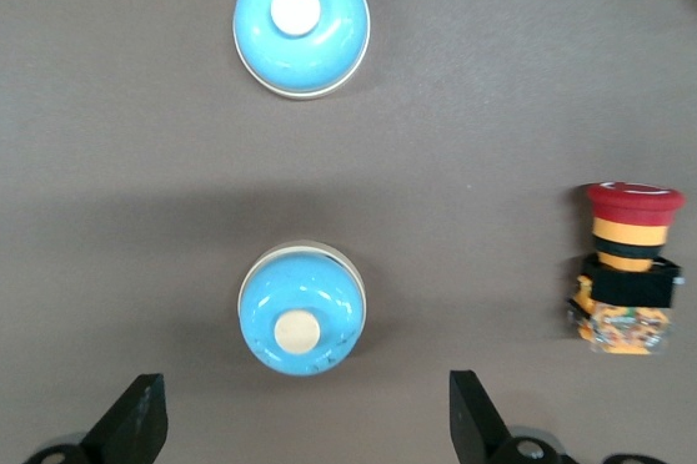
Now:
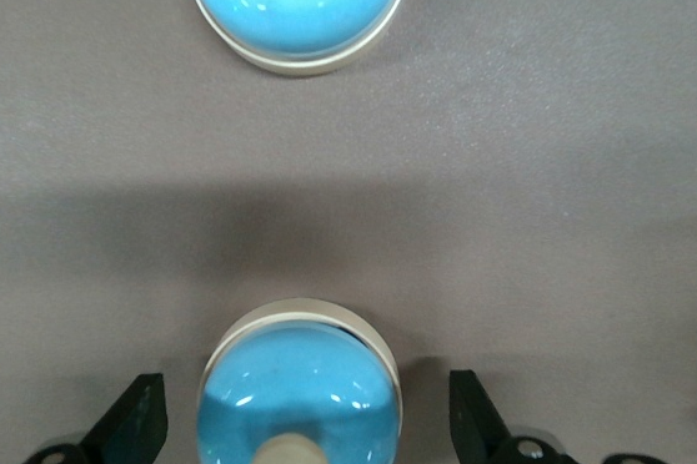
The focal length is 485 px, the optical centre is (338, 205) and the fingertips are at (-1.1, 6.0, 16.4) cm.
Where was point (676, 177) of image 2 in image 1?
[536, 164]
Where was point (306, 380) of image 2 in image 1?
[306, 283]
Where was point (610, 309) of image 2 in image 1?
[497, 247]
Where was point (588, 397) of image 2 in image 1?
[484, 303]
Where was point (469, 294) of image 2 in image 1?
[408, 238]
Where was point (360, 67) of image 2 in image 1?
[340, 93]
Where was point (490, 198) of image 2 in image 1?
[422, 177]
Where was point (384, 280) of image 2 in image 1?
[355, 229]
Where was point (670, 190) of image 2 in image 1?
[533, 172]
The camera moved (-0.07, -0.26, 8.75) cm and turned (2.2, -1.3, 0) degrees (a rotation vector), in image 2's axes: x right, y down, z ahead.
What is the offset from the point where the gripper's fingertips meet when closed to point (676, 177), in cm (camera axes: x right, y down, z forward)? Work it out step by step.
Same point in image 1: (536, 164)
Lens distortion: small
With the camera's turn undone = (536, 164) rotated by (-2.2, 1.3, 0) degrees = (548, 182)
Shift in x = 548 − 676 = -128 px
Pixels from centre = 548 − 338 = 210 px
Depth = (focal length × move right − pixels from centre × move ahead) / shift = (485 × (-0.07) − 210 × 8.75) / (-128) = (-33.95 − 1837.5) / (-128) = -1871.45 / (-128) = 14.6 cm
Right of the camera = (x − centre x) × depth / focal length = (676 − 338) × 14.6 / 485 = 10.2 cm
Down from the camera = (y − centre y) × depth / focal length = (177 − 205) × 14.6 / 485 = -0.8 cm
Offset = (right, down, depth) − fingertips = (10.2, -0.8, 14.6) − (-1.1, 6.0, 16.4) = (11.3, -6.8, -1.8) cm
Between the fingers? no
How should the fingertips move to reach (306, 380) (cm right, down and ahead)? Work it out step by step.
Same point in image 1: (306, 283)
Lens distortion: small
With the camera's turn undone = (306, 283) rotated by (-2.2, 1.3, 0) degrees = (317, 302)
Shift in y = 302 − 380 = -78 px
Pixels from centre = 302 − 205 = 97 px
Depth = (focal length × move down − pixels from centre × move ahead) / shift = (485 × (-0.26) − 97 × 8.75) / (-78) = (-126.1 − 848.75) / (-78) = -974.85 / (-78) = 12.5 cm
Right of the camera = (x − centre x) × depth / focal length = (306 − 338) × 12.5 / 485 = -0.8 cm
Down from the camera = (y − centre y) × depth / focal length = (380 − 205) × 12.5 / 485 = 4.5 cm
Offset = (right, down, depth) − fingertips = (-0.8, 4.5, 12.5) − (-1.1, 6.0, 16.4) = (0.3, -1.5, -3.9) cm
Between the fingers? no
